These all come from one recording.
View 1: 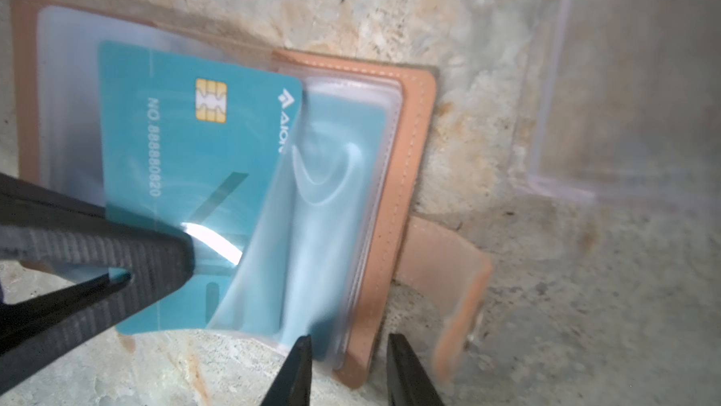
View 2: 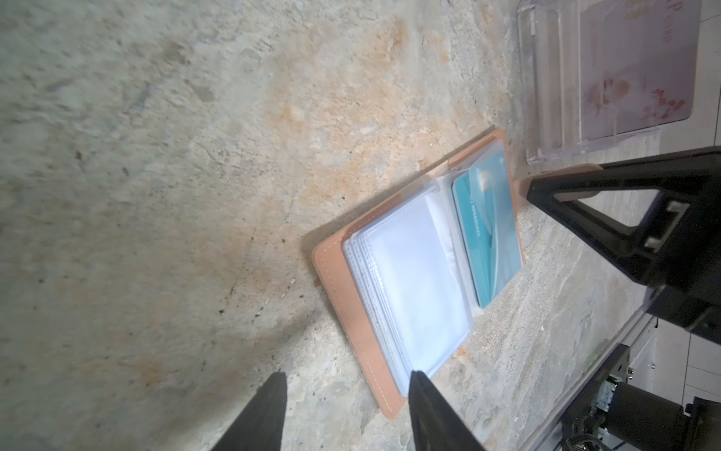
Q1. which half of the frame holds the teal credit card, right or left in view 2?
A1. Right.

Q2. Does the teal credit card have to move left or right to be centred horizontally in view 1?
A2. Right.

